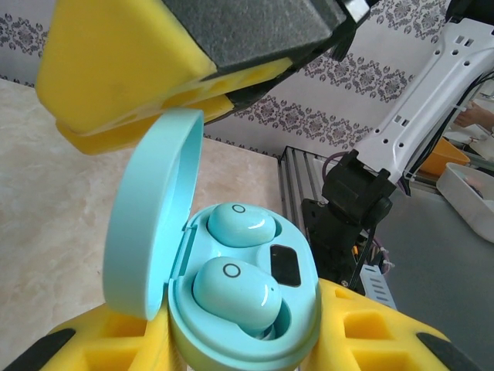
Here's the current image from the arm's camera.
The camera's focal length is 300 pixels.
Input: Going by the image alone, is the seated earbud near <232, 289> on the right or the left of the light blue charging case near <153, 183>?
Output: right
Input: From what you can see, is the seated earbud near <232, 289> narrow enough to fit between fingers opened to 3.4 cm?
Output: yes
